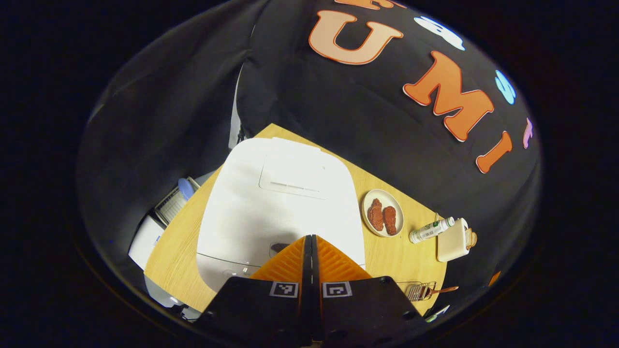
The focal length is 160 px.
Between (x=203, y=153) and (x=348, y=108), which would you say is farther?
(x=203, y=153)

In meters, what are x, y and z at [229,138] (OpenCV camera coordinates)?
(-0.563, -0.313, 0.949)

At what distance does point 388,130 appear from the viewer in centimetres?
52.8

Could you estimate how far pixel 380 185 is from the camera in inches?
24.13

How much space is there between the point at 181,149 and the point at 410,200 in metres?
1.14

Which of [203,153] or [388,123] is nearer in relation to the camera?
[388,123]

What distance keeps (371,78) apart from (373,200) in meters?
0.51

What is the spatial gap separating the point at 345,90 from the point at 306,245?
58.6 centimetres

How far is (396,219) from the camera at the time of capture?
0.49 m

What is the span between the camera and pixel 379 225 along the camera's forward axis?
454 millimetres

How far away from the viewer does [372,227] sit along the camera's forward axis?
43.8cm

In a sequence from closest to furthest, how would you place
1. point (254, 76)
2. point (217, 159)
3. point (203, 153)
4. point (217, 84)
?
point (217, 84), point (254, 76), point (203, 153), point (217, 159)

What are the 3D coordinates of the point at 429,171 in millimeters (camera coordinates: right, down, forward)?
(556, -34, 560)

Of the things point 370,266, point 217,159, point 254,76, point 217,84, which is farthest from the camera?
point 217,159

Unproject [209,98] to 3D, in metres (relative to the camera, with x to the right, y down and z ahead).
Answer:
(-0.468, -0.424, 0.517)

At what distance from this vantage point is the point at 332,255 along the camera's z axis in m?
0.11

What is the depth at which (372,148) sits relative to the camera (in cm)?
61.9

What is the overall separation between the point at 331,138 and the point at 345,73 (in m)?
0.34

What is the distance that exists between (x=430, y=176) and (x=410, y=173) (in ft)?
0.37

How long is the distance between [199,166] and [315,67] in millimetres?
882

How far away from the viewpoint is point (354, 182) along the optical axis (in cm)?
57.8

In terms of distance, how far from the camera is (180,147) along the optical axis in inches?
20.86

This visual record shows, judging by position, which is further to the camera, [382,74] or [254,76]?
[254,76]
